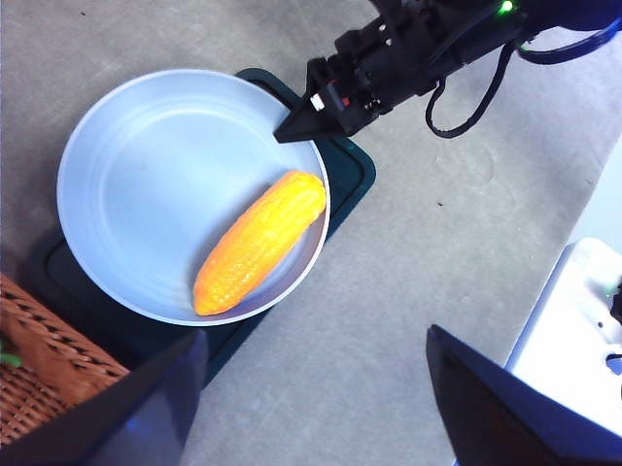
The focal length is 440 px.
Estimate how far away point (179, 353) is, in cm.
10.4
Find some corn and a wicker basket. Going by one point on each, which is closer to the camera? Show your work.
Corn: pixel (264, 233), depth ~ 33.4 cm
Wicker basket: pixel (65, 369), depth ~ 28.7 cm
Compare the depths: 28.7 < 33.4
Closer to the camera: wicker basket
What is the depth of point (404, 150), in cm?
44.9
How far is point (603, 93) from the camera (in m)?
0.539
